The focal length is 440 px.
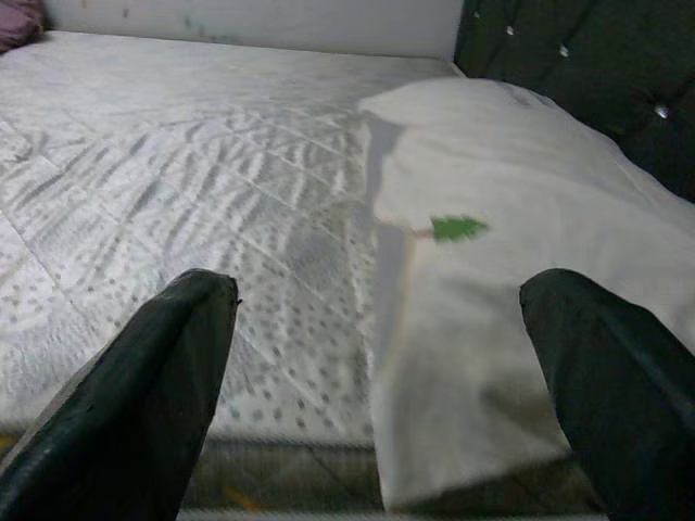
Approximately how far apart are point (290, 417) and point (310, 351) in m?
0.070

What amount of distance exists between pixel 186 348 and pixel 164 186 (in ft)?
2.027

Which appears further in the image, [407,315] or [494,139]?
[494,139]

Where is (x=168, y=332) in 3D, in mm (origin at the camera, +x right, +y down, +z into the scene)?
(-28, 12, 69)

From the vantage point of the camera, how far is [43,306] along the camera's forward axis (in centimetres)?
42.8

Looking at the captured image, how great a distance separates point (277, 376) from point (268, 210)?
0.279m

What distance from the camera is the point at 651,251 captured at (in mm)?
319

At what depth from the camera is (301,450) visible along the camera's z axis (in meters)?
0.338

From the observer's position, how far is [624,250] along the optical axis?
12.56 inches

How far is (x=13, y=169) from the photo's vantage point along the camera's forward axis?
0.645 meters

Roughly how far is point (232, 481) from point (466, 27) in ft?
4.264

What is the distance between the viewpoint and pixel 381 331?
13.96 inches

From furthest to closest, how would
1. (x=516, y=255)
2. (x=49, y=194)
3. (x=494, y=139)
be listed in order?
(x=49, y=194) → (x=494, y=139) → (x=516, y=255)

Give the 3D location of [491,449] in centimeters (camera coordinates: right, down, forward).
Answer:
(10.2, 13.8, 31.6)

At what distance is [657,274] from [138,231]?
528 mm

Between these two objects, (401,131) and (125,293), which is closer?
(125,293)

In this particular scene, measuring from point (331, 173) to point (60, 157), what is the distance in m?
0.422

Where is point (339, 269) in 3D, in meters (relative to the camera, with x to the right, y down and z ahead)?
(-0.011, 0.015, 0.512)

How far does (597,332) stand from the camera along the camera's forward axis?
76mm

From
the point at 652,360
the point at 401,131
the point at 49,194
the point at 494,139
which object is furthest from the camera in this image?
the point at 49,194

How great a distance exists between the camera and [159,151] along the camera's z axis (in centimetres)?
72.1

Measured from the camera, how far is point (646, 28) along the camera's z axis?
0.571m

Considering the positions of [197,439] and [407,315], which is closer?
[197,439]
